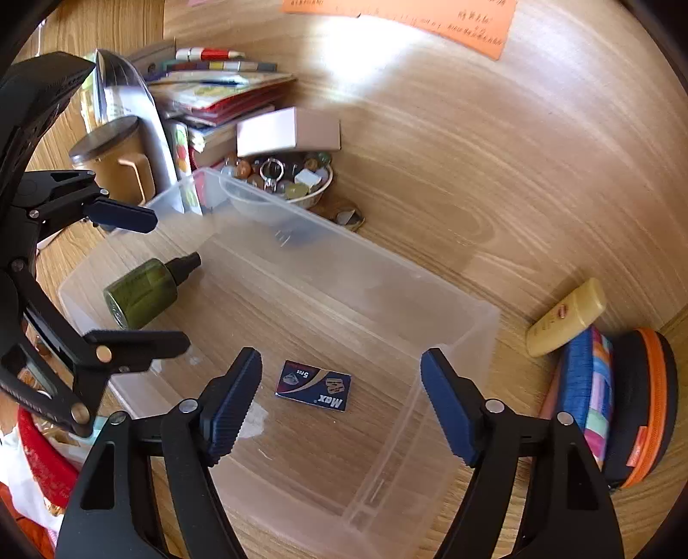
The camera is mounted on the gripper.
The horizontal direction the small dark blue Max box at pixel (313, 386) must move in the image to reach the green pump bottle at pixel (143, 290) is left.
Left/right direction to push the yellow tube at pixel (567, 317) to the green pump bottle at pixel (143, 290): left.
